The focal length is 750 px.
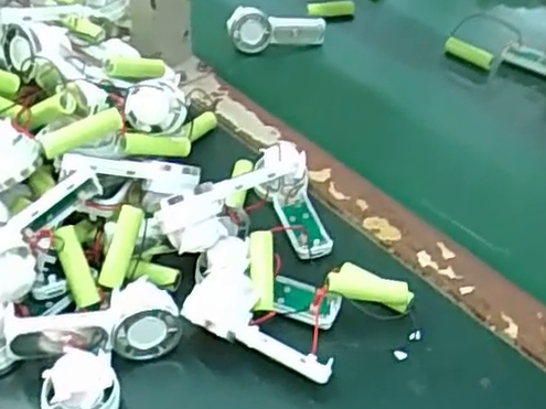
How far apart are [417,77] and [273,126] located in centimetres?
17.4

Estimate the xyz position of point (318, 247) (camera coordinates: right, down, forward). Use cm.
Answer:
(3.1, 2.9, 51.1)

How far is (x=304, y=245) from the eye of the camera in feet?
1.68

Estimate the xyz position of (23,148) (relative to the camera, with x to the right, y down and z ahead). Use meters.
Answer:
(-0.153, -0.035, 0.470)

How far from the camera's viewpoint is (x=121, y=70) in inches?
21.75

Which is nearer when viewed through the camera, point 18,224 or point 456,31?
point 18,224

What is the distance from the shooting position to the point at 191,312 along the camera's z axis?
44.9 centimetres

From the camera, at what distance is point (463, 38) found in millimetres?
733

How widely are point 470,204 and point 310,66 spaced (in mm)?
204

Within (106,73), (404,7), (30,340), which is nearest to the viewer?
(30,340)

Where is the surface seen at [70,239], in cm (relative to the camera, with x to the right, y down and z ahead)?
(-12.3, 2.1, 46.3)

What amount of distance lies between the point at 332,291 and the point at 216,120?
22.4 centimetres

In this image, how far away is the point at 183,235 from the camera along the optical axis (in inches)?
18.05

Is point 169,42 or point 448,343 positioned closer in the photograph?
point 448,343

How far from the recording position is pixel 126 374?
45.2cm

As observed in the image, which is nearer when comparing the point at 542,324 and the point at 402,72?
the point at 542,324

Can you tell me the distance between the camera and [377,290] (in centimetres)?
46.7

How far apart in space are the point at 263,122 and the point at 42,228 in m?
0.22

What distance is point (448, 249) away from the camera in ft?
1.71

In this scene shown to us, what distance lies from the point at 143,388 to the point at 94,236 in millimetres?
107

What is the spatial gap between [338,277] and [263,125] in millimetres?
194

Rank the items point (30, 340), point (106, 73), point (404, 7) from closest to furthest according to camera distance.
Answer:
1. point (30, 340)
2. point (106, 73)
3. point (404, 7)

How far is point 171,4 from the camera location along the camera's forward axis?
0.67 meters
